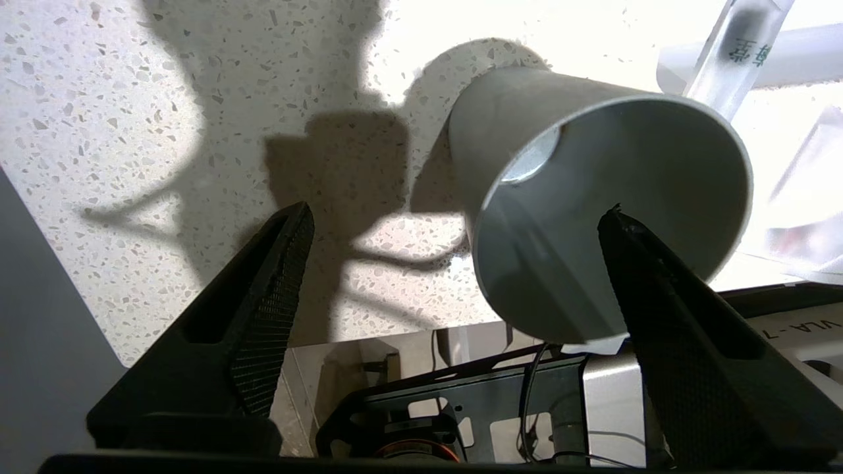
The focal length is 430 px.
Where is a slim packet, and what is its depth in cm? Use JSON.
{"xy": [741, 50], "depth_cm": 19.1}
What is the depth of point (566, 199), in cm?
19.5
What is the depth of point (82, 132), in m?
0.198
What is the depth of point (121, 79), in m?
0.189
